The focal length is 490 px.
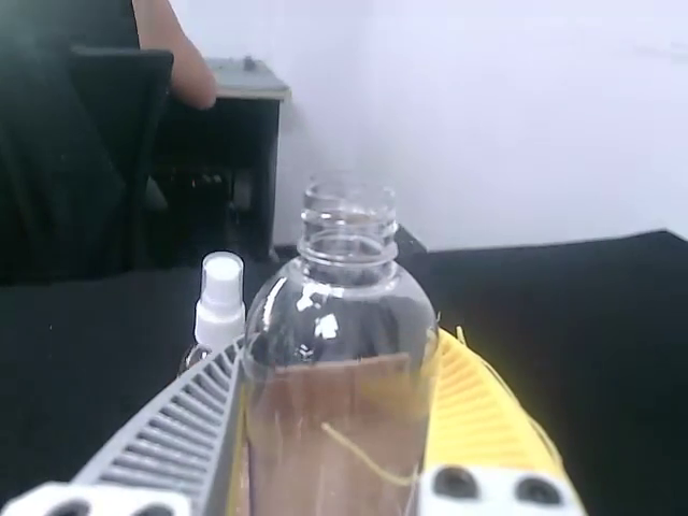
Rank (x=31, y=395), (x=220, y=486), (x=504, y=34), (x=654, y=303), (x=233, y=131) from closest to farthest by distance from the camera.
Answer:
(x=220, y=486) < (x=31, y=395) < (x=654, y=303) < (x=504, y=34) < (x=233, y=131)

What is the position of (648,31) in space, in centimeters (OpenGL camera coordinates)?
(44.4, 30.9, -68.3)

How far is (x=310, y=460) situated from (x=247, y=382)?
0.02 meters

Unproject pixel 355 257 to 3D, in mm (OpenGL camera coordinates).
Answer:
(5, -1, -102)

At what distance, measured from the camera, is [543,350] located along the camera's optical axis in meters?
0.44

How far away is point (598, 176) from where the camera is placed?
79.1cm

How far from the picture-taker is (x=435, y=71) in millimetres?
1208

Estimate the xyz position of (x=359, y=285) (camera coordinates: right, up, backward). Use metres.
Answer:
(0.006, -0.007, -0.102)

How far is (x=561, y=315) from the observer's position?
0.49 meters

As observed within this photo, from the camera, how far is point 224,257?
8.79 inches

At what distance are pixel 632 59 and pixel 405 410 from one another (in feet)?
2.64

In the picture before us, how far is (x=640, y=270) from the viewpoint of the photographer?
1.775 feet

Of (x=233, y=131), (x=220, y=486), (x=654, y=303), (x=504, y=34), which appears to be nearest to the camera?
(x=220, y=486)

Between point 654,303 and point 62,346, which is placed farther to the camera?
point 654,303

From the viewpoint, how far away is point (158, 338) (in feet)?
1.34

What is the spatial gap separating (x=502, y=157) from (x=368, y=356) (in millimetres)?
990

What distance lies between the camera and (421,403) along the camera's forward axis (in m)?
0.10

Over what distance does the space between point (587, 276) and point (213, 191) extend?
4.062ft

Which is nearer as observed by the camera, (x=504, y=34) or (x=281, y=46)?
(x=504, y=34)

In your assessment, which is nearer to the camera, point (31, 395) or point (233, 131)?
point (31, 395)

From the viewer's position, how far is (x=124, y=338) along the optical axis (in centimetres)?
40.4

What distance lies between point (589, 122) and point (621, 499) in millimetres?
655

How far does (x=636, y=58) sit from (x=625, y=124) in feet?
0.30
